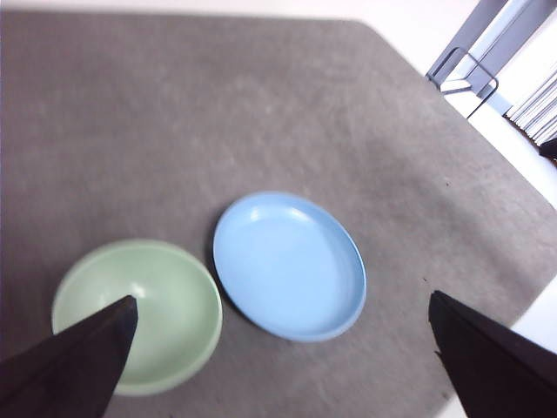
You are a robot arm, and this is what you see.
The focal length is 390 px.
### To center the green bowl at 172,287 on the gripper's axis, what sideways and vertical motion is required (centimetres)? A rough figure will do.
Left 12 cm, then down 14 cm

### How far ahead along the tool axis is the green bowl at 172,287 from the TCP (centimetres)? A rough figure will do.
24 cm

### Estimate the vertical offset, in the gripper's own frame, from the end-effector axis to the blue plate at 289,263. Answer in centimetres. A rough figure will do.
Down 16 cm

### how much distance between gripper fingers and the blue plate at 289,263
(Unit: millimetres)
370 mm

